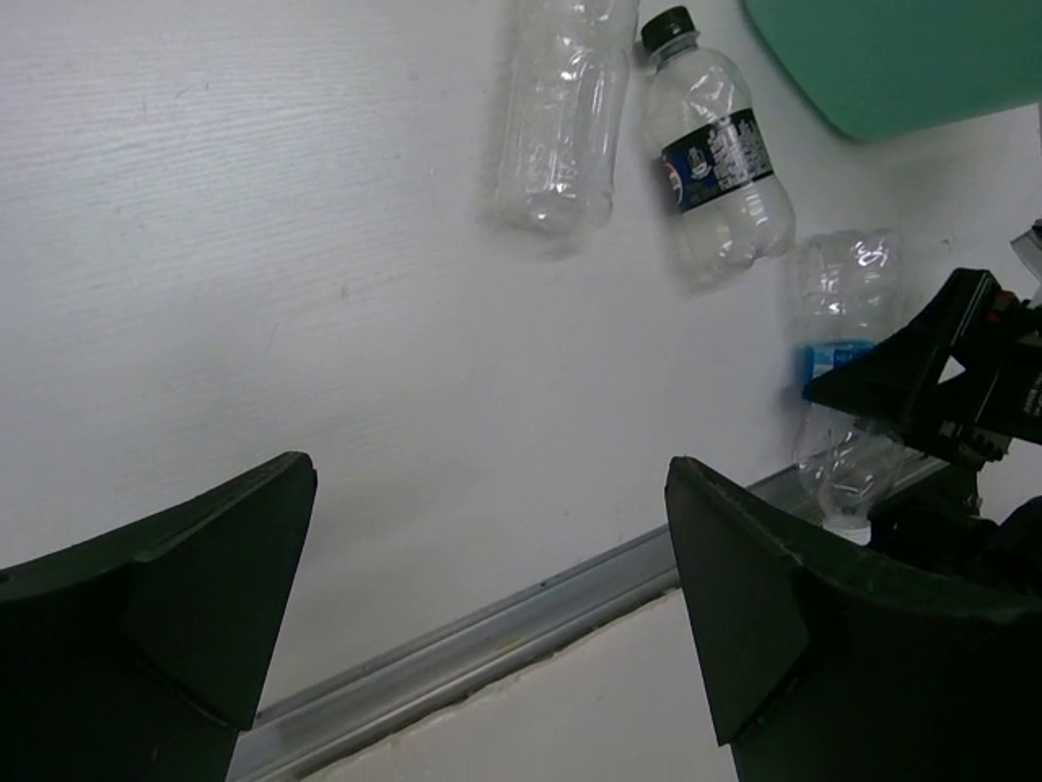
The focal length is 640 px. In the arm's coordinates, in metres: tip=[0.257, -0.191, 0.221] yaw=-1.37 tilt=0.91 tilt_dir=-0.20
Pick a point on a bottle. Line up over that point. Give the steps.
Bottle: pixel (700, 121)
Going straight down, the gripper lands at: (324, 403)
Gap right in the picture ~ 0.203 m
Gap up in the picture ~ 0.160 m
Picture right, in the arm's axes = (cos(yaw), sin(yaw)) = (cos(-1.37), sin(-1.37)) = (0.199, -0.980)
Picture up, in the arm's axes = (-sin(yaw), cos(yaw)) = (0.980, 0.199)
Move = gap right * picture right + gap up * picture up = 0.203 * (0.199, -0.980) + 0.160 * (0.980, 0.199) = (0.197, -0.167) m
Target = tip + move = (0.257, -0.191) + (0.197, -0.167) = (0.454, -0.358) m
Length of the move = sqrt(0.197**2 + (-0.167)**2) = 0.258 m
Lined up to begin with (within 0.02 m)? 0.258 >= 0.02, so no
